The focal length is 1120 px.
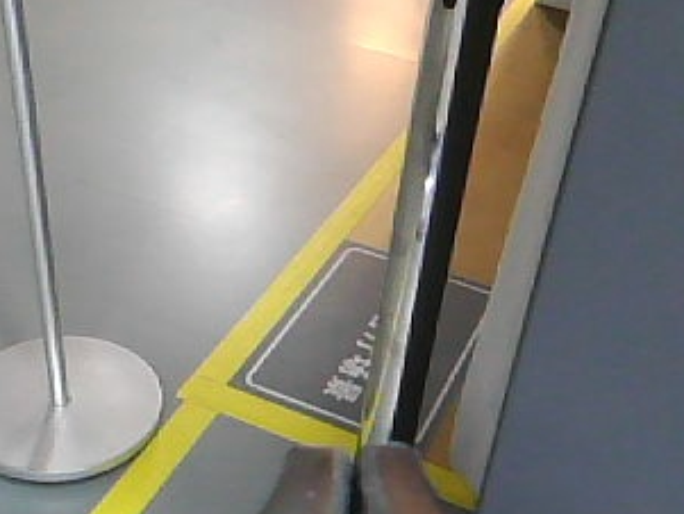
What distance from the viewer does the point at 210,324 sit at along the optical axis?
150.4cm

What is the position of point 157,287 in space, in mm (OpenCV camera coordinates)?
(-224, 38, 1359)

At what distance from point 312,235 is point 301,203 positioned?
60 millimetres

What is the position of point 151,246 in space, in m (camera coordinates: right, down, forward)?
(-0.212, -0.011, 1.243)

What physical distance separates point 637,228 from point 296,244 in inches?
35.97

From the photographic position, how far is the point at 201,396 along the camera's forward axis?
139.3cm

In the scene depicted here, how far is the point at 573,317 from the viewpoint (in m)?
0.81

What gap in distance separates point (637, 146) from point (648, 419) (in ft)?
0.78

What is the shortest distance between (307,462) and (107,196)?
1.19 m

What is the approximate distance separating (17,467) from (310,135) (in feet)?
2.14

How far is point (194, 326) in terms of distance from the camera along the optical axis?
146.9 centimetres

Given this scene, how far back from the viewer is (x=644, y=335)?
0.79 m

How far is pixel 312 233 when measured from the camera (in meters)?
1.62

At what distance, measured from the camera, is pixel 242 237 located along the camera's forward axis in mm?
1609

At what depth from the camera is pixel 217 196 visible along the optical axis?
151.6 centimetres

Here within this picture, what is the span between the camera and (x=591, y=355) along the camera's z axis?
32.50 inches

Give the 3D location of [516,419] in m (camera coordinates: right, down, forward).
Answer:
(0.129, 0.123, 0.853)
